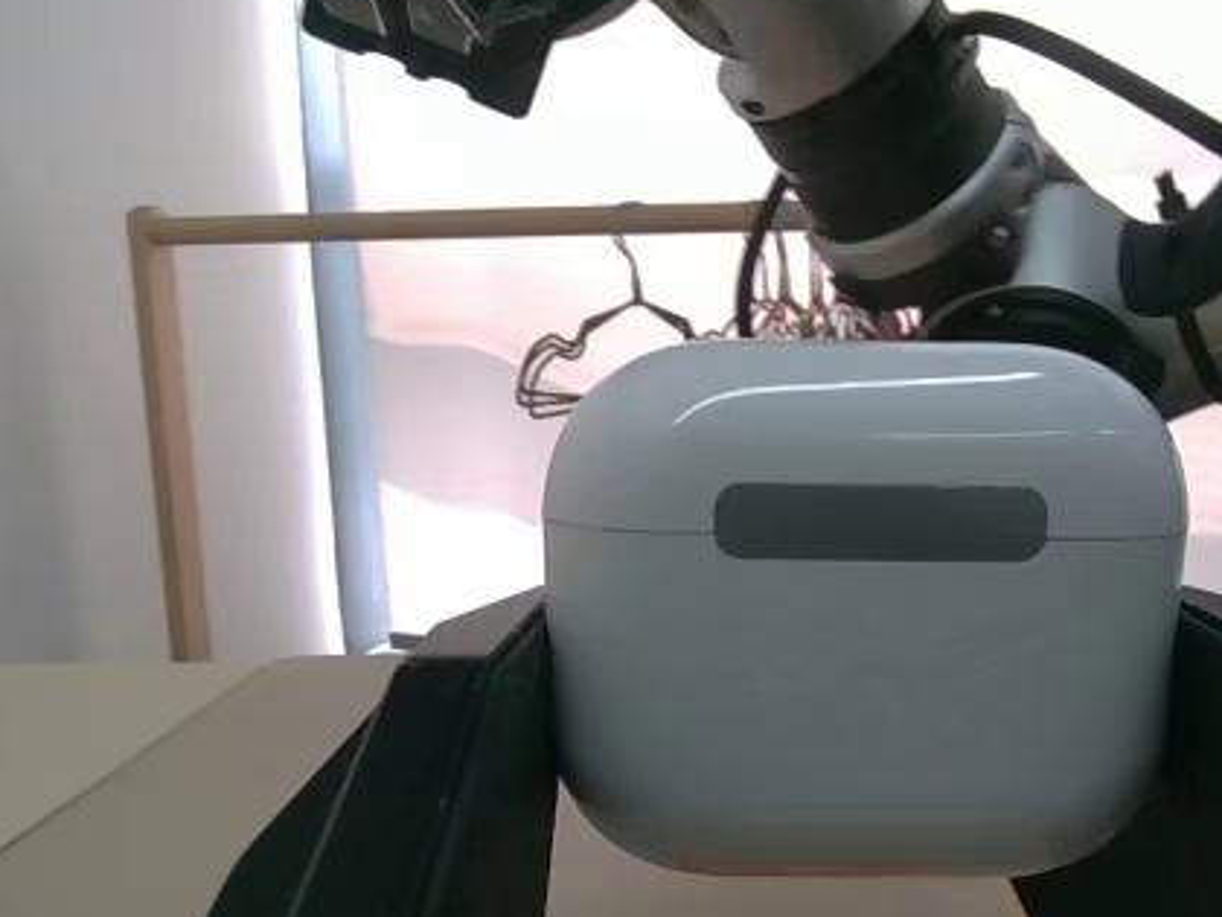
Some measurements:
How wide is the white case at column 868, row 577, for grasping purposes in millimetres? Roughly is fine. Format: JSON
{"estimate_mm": 50}

